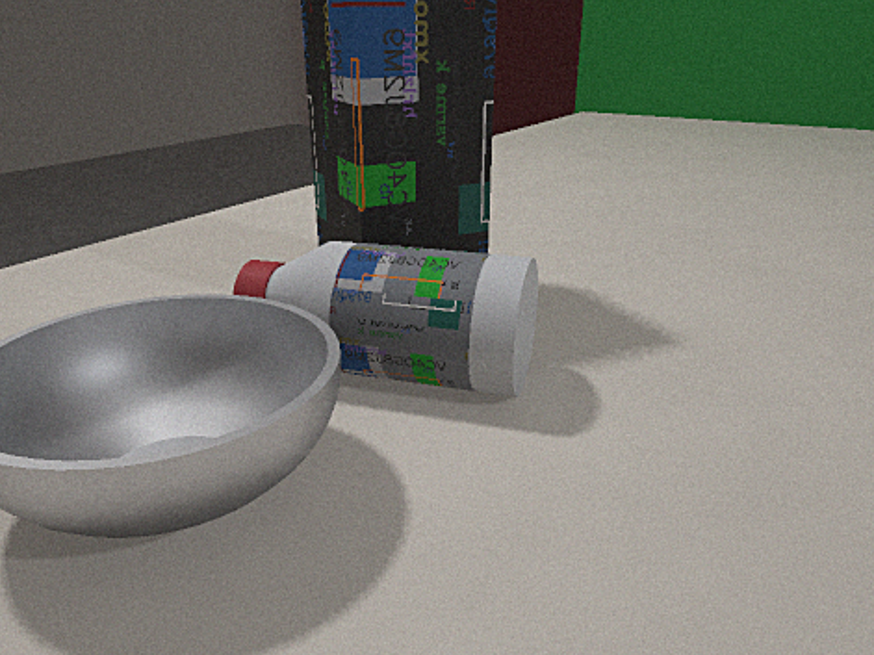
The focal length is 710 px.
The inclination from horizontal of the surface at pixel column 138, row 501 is 78°.
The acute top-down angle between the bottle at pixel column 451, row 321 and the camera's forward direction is 74°.
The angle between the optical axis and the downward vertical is 67°.
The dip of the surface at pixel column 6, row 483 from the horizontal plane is 85°.
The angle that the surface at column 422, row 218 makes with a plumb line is 0°.
